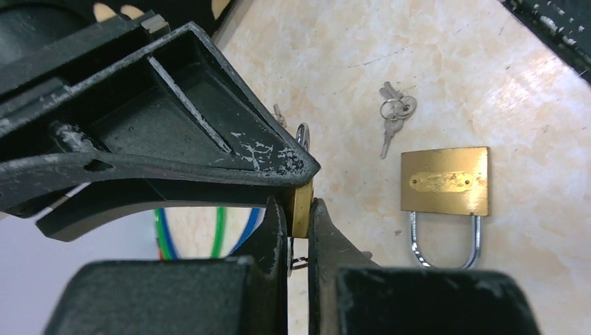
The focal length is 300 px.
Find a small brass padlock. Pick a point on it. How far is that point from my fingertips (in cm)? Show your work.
Where the fingertips would meet: at (300, 206), depth ≈ 14.9 cm
Small brass padlock: at (444, 181), depth ≈ 23.0 cm
Forward = object depth − fingertip depth = 23.0 − 14.9 = 8.1 cm
Right of the fingertips ≈ 11.0 cm
Down from the fingertips ≈ -0.9 cm
Total distance = √(forward² + right² + down²) = √(8.1² + 11.0² + (-0.9)²) = 13.7 cm
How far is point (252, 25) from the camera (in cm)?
47.6
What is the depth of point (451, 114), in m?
0.245
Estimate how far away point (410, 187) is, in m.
0.250
